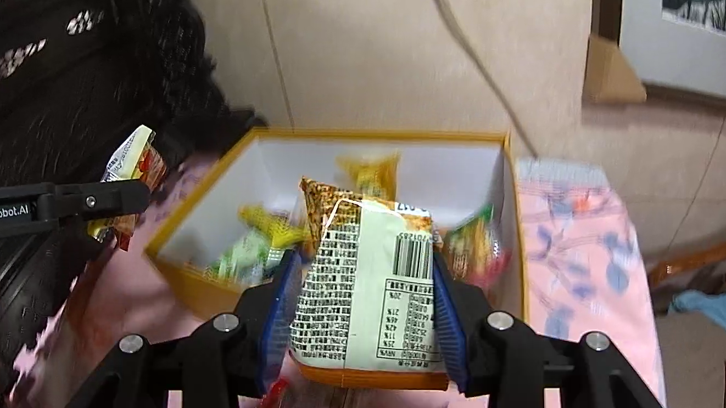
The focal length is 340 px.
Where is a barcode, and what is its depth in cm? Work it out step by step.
Pixel: (412, 260)
Edge pixels: (411, 277), (416, 234)
Apparent span = sqrt((416 - 411)^2 + (277 - 234)^2) = 43 px
Physical span: about 1.4 cm
Depth = focal length * physical span / apparent span = 340 * 1.4 / 43 = 11.1 cm
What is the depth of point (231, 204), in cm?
39.5
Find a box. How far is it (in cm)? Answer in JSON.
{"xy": [449, 173], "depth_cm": 38.5}
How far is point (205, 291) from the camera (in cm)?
25.3
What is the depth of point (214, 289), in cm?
23.9
